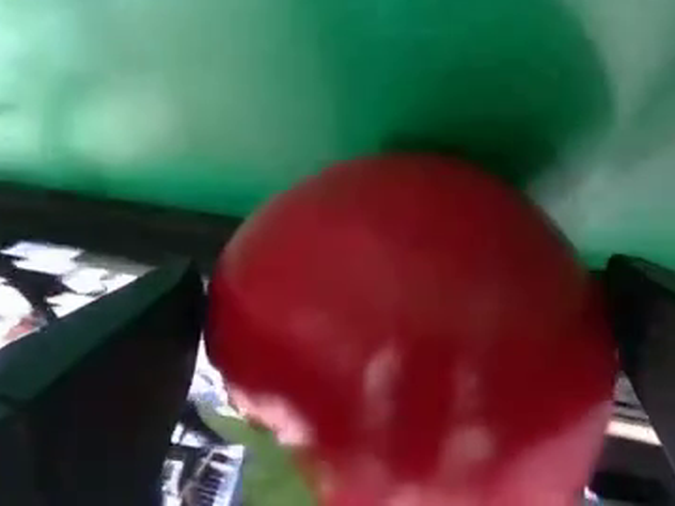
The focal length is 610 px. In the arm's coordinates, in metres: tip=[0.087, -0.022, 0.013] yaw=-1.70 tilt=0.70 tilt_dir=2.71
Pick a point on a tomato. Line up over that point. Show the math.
Tomato: pixel (403, 328)
Going straight down, the gripper lands at: (438, 144)
Gap right in the image ≈ 0.001 m
Gap up in the image ≈ 0.021 m, after correcting for the viewing angle (in raw pixels, the point is below the landing spot)
Image right, in the arm's axes = (cos(yaw), sin(yaw)) = (cos(-1.70), sin(-1.70)) = (-0.129, -0.992)
Image up, in the arm's axes = (-sin(yaw), cos(yaw)) = (0.992, -0.129)
Move = gap right × image right + gap up × image up = 0.001 × (-0.129, -0.992) + 0.021 × (0.992, -0.129) = (0.021, -0.004) m
Goal = tip + move = (0.087, -0.022) + (0.021, -0.004) = (0.108, -0.026) m
Distance to move = √(0.021² + (-0.004)²) = 0.021 m
Lined up before moving (within 0.02 m)? 0.021 ≥ 0.02, so no
